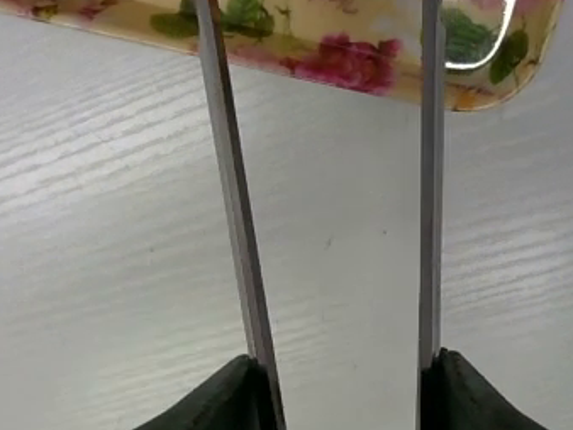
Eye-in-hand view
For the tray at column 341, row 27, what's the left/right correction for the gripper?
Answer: About 0.4 cm to the left, I think.
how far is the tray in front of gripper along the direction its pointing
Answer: The tray: 10.8 cm.
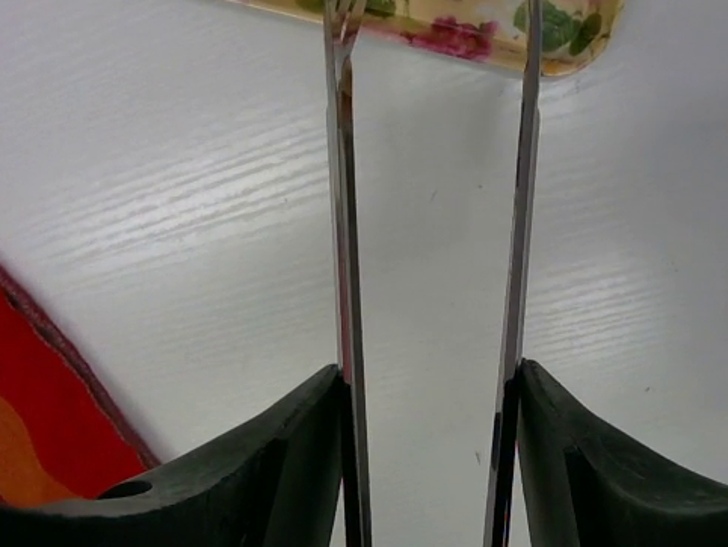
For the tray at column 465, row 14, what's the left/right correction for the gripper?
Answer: About 1.1 cm to the right, I think.
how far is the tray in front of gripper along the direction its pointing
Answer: The tray: 14.4 cm.
